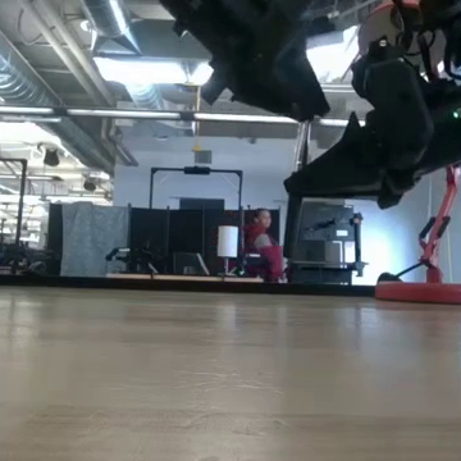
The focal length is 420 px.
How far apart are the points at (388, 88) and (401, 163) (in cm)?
4.7
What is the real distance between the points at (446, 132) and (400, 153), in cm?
8.1
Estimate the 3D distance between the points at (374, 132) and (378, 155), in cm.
1.7
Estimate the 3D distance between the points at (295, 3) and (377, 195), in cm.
16.6
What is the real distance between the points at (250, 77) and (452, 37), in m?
0.165
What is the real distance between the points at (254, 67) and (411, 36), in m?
0.138
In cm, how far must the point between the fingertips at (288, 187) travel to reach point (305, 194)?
1.5
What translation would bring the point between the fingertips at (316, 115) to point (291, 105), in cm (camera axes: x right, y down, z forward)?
-2.3, -1.1, 0.6
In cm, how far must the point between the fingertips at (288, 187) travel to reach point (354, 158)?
6.0
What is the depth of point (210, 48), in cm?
34.8
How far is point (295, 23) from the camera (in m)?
0.271
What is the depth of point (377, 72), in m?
0.258
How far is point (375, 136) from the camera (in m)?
0.304
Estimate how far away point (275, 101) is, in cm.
38.7
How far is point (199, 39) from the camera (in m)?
0.349
